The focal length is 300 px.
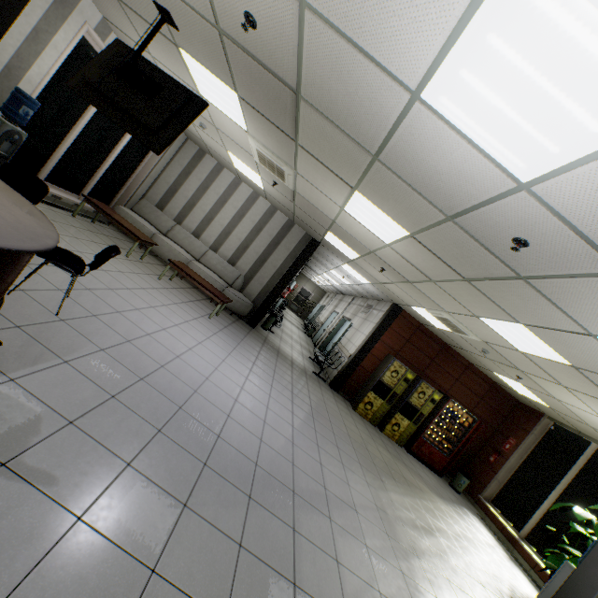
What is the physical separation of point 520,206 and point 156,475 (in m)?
3.42

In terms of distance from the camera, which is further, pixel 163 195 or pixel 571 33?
pixel 163 195

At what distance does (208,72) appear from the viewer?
3994mm

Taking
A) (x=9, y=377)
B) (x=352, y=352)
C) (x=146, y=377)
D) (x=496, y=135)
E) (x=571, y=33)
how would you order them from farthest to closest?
(x=352, y=352)
(x=146, y=377)
(x=9, y=377)
(x=496, y=135)
(x=571, y=33)

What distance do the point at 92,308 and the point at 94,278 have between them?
1.04 meters

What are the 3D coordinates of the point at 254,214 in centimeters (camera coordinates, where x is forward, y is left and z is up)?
(898, 133, 254)

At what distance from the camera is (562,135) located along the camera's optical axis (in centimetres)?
165

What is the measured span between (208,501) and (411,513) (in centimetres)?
410

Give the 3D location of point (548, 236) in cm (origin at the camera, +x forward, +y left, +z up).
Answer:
(239, -199, 50)

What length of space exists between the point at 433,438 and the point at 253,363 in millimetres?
6115

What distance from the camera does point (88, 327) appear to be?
3264 millimetres

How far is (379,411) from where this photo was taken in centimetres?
856

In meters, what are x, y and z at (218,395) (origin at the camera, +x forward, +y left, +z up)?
(3.92, 1.06, -1.27)

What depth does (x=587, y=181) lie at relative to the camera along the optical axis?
1.78m

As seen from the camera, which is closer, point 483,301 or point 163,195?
point 483,301

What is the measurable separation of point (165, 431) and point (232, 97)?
4284 mm

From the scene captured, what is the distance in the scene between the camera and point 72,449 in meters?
1.95

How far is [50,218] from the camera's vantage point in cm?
546

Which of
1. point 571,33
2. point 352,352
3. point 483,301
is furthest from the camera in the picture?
point 352,352

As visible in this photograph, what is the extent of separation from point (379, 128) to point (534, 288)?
2352 mm

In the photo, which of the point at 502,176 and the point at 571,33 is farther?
the point at 502,176

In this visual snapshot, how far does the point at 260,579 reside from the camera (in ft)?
6.72

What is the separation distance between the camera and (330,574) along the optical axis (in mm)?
2529
